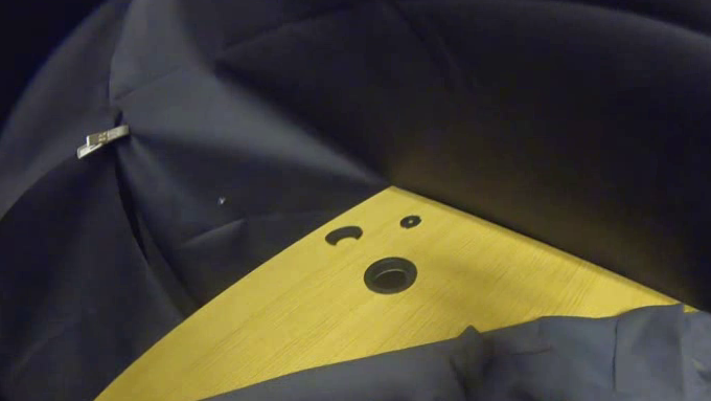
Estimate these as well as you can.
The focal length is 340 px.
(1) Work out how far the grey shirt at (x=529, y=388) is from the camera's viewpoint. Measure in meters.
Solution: 0.176 m.
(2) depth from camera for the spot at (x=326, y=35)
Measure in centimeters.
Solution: 31.1 cm.
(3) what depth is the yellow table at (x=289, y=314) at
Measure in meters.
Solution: 0.359 m.
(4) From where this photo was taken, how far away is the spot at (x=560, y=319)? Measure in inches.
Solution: 8.7 in.
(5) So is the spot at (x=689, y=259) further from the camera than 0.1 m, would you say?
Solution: Yes.
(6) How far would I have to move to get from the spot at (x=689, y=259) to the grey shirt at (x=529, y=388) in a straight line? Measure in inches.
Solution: 6.8 in.
